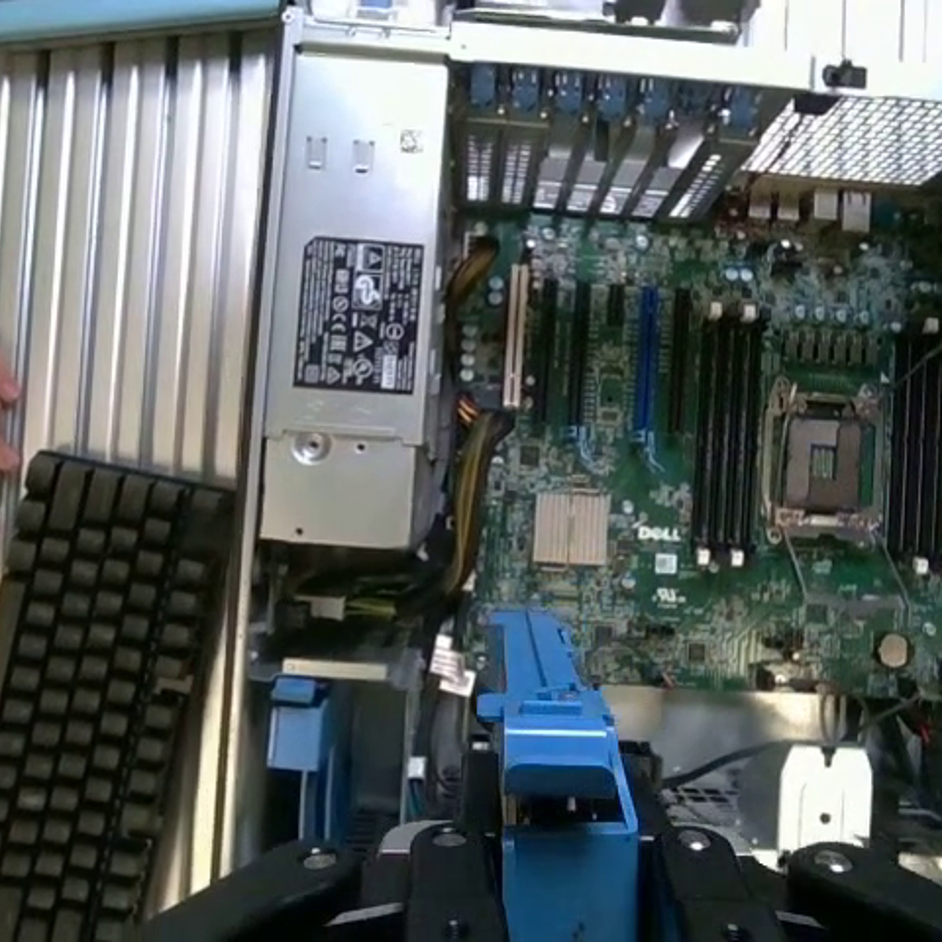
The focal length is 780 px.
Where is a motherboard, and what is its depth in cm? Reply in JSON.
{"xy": [725, 479], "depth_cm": 47.5}
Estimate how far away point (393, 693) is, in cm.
46.6
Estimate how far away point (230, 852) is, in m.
0.316
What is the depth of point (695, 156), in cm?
39.4
